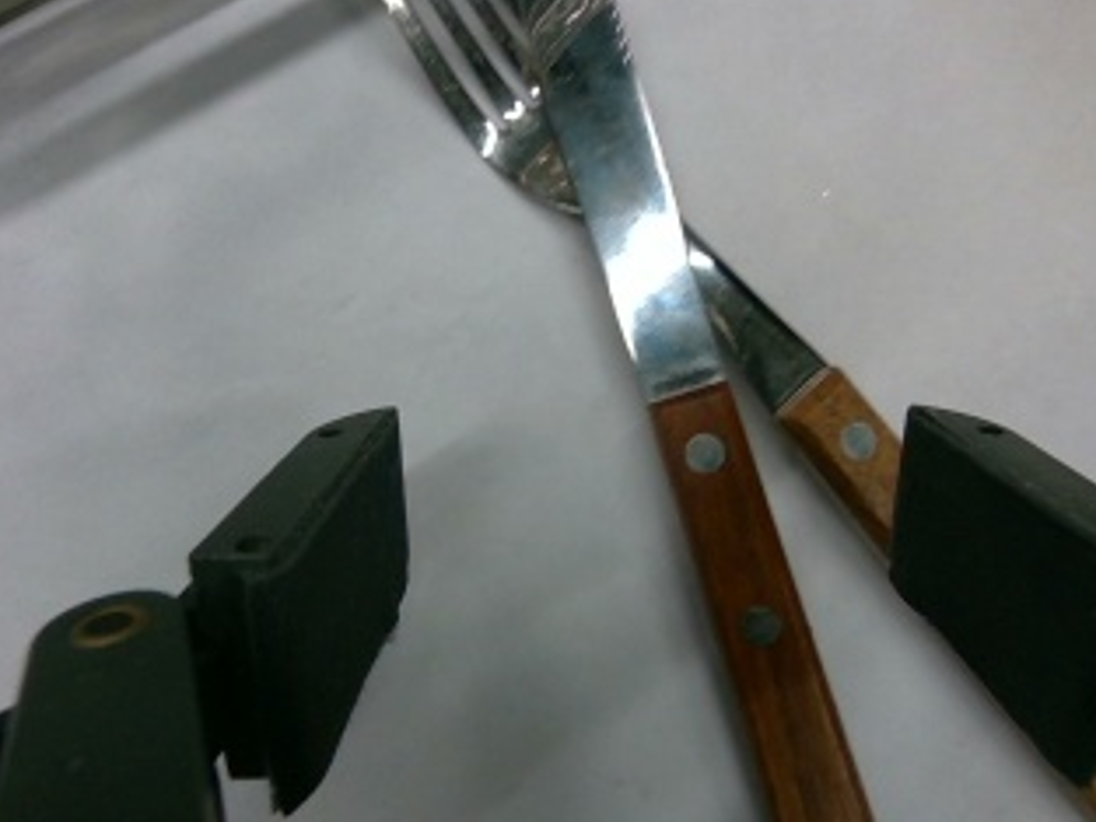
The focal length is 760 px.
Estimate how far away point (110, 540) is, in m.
0.112
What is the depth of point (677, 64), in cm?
13.0
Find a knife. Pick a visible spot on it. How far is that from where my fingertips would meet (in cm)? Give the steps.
Where the fingertips would meet: at (660, 446), depth ≈ 11.2 cm
Knife: at (579, 47), depth ≈ 12.4 cm
Forward = object depth - fingertip depth = 12.4 - 11.2 = 1.2 cm
Right of the fingertips ≈ -1.2 cm
Down from the fingertips ≈ -6.5 cm
Total distance = sqrt(forward^2 + right^2 + down^2) = sqrt(1.2^2 + (-1.2)^2 + (-6.5)^2) = 6.7 cm
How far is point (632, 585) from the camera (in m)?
0.122
